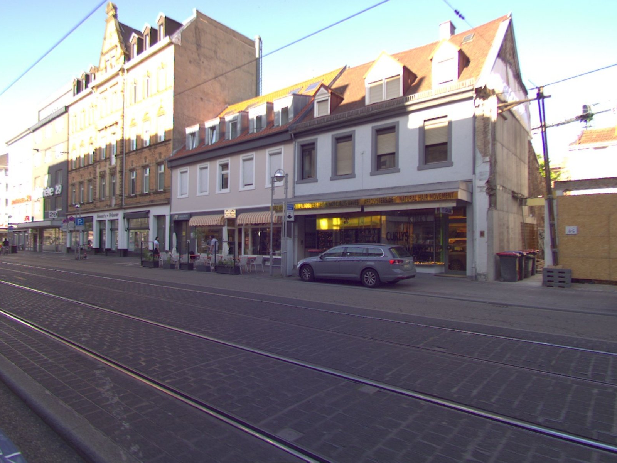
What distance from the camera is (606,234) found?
1278 cm

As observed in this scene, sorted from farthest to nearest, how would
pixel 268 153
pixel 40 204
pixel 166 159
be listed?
pixel 40 204 → pixel 166 159 → pixel 268 153

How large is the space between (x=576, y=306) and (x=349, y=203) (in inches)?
346

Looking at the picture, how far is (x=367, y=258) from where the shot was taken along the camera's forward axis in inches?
527

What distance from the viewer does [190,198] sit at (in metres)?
27.0

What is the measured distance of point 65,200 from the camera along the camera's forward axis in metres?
42.0

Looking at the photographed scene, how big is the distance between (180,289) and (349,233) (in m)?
9.70

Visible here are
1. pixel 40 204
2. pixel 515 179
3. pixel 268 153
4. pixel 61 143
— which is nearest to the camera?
pixel 515 179

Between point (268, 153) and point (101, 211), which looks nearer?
point (268, 153)

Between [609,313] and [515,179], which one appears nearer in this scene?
[609,313]

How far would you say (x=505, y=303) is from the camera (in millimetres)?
10491

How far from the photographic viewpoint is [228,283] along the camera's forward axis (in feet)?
46.4

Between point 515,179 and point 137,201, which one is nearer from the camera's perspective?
point 515,179

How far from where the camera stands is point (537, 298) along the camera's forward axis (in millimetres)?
11199

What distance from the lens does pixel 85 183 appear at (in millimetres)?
38665

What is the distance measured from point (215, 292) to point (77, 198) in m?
37.0

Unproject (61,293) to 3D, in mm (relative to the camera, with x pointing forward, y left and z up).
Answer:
(10105, 6723, -1628)

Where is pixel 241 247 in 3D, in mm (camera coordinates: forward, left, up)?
(27654, 4853, -1115)

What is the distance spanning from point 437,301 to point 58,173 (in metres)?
47.8

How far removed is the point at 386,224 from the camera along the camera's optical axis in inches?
698

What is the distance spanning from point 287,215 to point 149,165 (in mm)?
19029

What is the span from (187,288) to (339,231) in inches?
369

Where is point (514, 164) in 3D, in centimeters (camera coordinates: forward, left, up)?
(1783, -923, 293)
